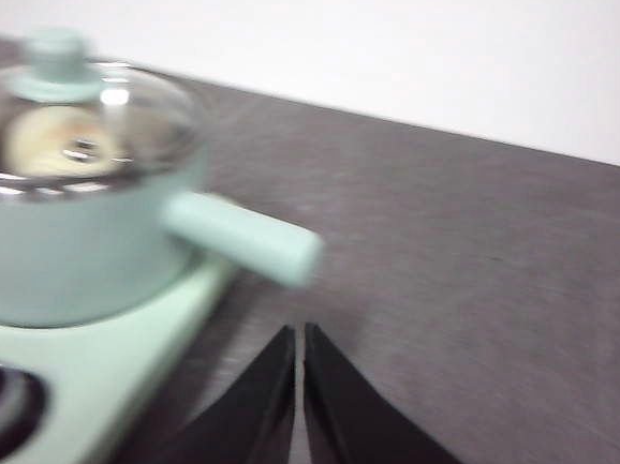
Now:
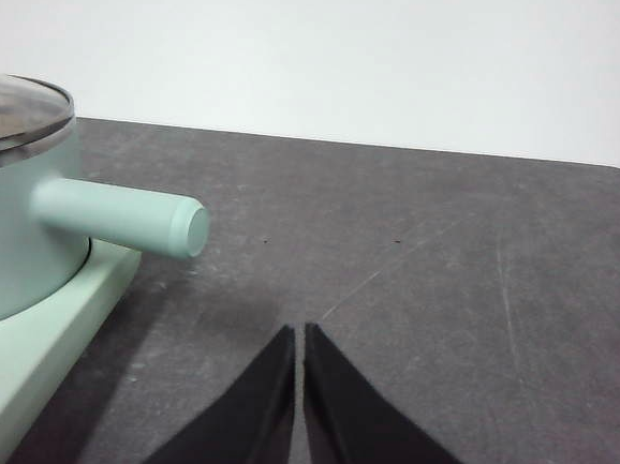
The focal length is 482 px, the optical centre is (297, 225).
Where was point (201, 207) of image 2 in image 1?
[313, 242]
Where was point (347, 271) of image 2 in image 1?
[437, 286]
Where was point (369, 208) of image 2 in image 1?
[468, 215]
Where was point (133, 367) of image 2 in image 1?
[225, 360]
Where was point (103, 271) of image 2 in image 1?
[208, 272]
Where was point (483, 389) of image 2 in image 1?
[564, 441]
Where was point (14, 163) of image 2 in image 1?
[156, 181]
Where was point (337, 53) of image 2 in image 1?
[457, 37]
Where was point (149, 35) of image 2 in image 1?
[266, 5]
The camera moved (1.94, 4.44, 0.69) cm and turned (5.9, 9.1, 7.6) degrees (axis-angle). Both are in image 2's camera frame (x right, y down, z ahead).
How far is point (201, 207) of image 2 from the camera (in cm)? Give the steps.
In image 1: (313, 242)
Lens distortion: small
Corrected for the turn = (313, 242) rotated by (-5.9, -9.1, -7.6) degrees = (242, 295)
Disparity in y = 295 - 207 = 88 px
Pixels from centre = 295 - 225 = 70 px
Depth = (focal length * move down - pixels from centre * move ahead) / disparity = (482 * 4.44 - 70 * 0.69) / 88 = (2140.08 - 48.3) / 88 = 2091.78 / 88 = 23.8 cm
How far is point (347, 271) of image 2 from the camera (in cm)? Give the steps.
In image 1: (437, 286)
Lens distortion: small
Corrected for the turn = (437, 286) rotated by (-5.9, -9.1, -7.6) degrees = (369, 320)
Disparity in y = 320 - 271 = 49 px
Pixels from centre = 320 - 225 = 95 px
Depth = (focal length * move down - pixels from centre * move ahead) / disparity = (482 * 4.44 - 95 * 0.69) / 49 = (2140.08 - 65.55) / 49 = 2074.53 / 49 = 42.3 cm
